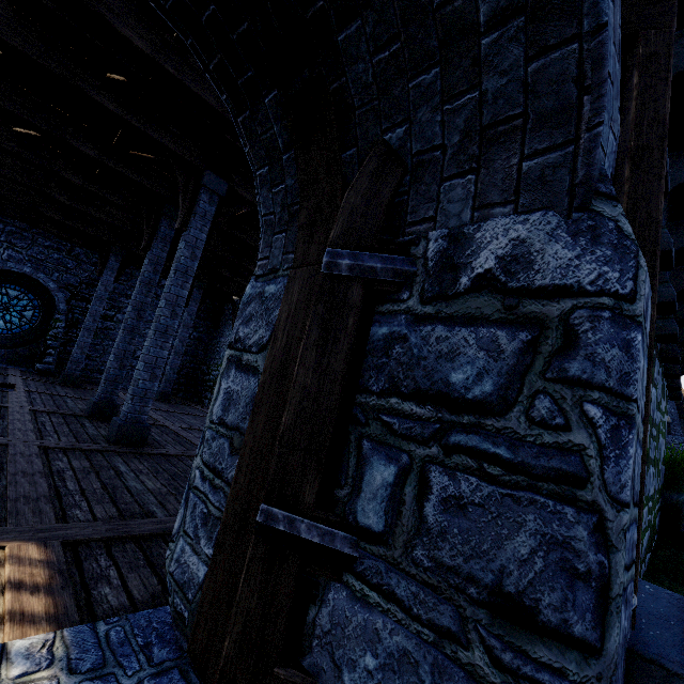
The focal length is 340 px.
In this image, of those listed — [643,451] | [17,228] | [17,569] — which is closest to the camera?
[643,451]

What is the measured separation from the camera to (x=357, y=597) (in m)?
1.26

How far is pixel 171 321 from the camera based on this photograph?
6.53 m

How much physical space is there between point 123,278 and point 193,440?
1170 cm

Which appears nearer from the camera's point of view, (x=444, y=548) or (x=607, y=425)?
(x=607, y=425)

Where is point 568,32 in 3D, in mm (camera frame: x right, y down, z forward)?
(765, -1048, 1158)

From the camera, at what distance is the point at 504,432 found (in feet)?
3.52

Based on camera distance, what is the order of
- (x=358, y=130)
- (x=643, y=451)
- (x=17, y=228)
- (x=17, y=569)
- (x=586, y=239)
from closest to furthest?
(x=586, y=239)
(x=643, y=451)
(x=358, y=130)
(x=17, y=569)
(x=17, y=228)

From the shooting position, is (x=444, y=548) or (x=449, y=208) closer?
(x=444, y=548)

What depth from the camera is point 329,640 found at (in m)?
1.28

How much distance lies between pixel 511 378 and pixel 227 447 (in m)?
1.74

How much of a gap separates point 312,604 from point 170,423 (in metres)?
8.99

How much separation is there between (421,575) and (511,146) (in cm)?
158

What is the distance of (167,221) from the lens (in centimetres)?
867

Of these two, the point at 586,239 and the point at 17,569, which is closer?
the point at 586,239

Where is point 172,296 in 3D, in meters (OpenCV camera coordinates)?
(-3.23, -0.87, 6.52)

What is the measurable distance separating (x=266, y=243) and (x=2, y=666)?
2.62 meters

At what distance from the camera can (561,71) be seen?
119 cm

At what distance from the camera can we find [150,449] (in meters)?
6.00

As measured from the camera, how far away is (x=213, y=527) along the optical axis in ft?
6.61

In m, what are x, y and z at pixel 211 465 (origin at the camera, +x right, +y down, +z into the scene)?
(-0.85, 0.81, 2.23)

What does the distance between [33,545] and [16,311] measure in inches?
641

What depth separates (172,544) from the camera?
2.29 m
